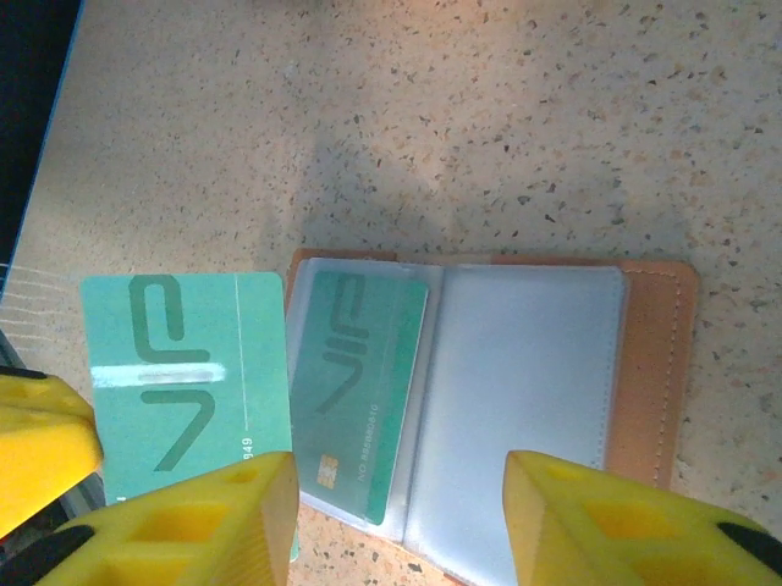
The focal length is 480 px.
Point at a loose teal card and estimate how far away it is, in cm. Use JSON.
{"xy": [185, 330], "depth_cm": 13.6}
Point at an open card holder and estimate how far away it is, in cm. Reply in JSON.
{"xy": [659, 366], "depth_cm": 12.3}
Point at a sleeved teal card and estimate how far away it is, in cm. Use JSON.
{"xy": [361, 379], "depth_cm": 17.6}
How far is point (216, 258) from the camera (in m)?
0.276
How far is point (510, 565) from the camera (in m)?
0.132
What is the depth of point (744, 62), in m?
0.126
